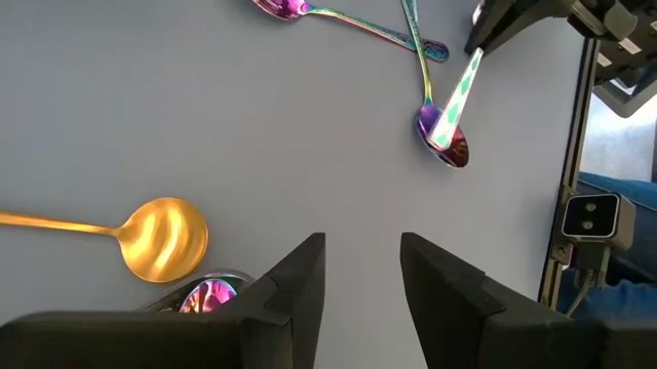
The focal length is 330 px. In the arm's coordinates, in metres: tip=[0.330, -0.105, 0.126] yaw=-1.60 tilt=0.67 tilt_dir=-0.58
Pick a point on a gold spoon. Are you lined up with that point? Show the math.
Gold spoon: pixel (154, 238)
Going straight down, the gripper lands at: (274, 253)
Offset right in the picture: about -0.073 m
Offset up in the picture: about 0.008 m
Picture right, in the arm's axes = (cos(yaw), sin(yaw)) = (cos(-1.60), sin(-1.60)) = (-0.029, -1.000)
Picture up, in the arm's axes = (-sin(yaw), cos(yaw)) = (1.000, -0.029)
Move = offset right * picture right + offset up * picture up = -0.073 * (-0.029, -1.000) + 0.008 * (1.000, -0.029) = (0.010, 0.073) m
New position = tip + move = (0.330, -0.105) + (0.010, 0.073) = (0.340, -0.032) m
Length of the move = sqrt(0.010^2 + 0.073^2) = 0.074 m
Lined up (within 0.02 m)? 0.074 >= 0.02, so no
